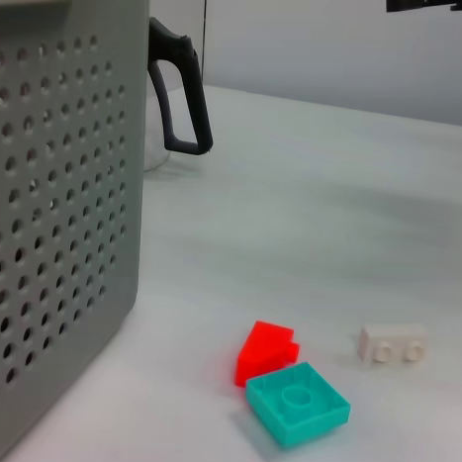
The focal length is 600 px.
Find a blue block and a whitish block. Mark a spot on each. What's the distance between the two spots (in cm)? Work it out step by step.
Blue block: at (293, 401), depth ≈ 24.8 cm
Whitish block: at (383, 343), depth ≈ 28.8 cm
Difference in the image plane ≈ 4.9 cm
Depth difference = 28.8 - 24.8 = 4.0 cm
Total distance = √(difference in the image plane² + depth difference²) = √(4.9² + 4.0²) = 6.3 cm
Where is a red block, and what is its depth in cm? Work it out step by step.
Pixel: (269, 348)
Edge pixels: (240, 351), (288, 363)
Apparent size = √((288 - 240)² + (363 - 351)²) = 49 px
True size ≈ 2.4 cm
Distance = focal length × true size / apparent size = 600 × 2.4 / 49 = 29.4 cm
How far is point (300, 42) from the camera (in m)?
0.822
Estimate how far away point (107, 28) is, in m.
0.220
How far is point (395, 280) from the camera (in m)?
0.373
